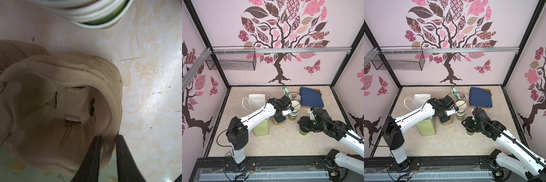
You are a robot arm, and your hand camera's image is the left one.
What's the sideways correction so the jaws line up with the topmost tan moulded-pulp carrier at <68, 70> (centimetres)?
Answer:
left by 2.8
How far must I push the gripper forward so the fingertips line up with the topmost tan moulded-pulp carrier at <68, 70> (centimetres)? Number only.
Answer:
1.1
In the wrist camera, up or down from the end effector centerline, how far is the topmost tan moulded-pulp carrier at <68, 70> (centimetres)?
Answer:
up by 6.0
